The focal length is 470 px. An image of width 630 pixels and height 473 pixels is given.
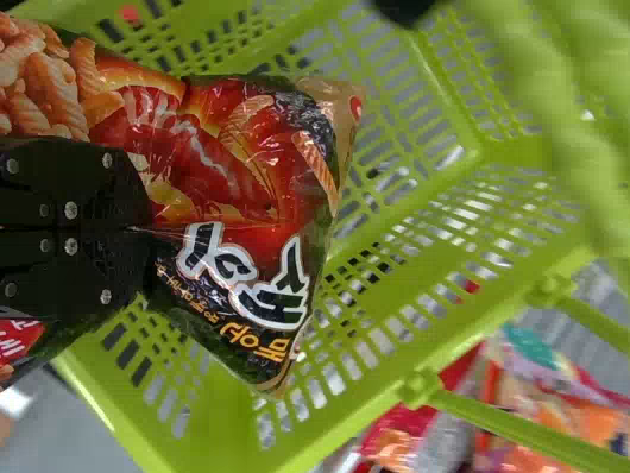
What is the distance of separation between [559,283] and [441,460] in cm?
21.7

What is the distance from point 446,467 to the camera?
1.233 feet

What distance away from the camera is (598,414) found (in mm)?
345

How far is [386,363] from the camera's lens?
0.250 meters

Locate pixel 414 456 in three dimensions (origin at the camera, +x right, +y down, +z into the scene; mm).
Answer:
(81, 180, 384)

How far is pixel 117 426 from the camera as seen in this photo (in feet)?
0.754

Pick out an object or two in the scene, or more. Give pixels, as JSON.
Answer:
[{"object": "green basket", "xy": [203, 448]}]

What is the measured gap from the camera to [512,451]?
1.092 feet

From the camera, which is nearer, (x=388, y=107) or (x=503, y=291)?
(x=503, y=291)

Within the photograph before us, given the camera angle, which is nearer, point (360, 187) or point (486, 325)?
point (486, 325)

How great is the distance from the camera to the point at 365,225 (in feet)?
1.176

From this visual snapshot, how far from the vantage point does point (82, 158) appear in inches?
5.36

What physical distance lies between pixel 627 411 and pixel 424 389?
0.756 ft

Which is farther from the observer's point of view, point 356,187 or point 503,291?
point 356,187

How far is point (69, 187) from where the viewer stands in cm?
13.2

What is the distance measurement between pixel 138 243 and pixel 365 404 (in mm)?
141

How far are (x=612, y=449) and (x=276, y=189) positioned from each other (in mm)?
321

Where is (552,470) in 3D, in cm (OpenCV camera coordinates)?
(16.5, 16.3, 32.8)
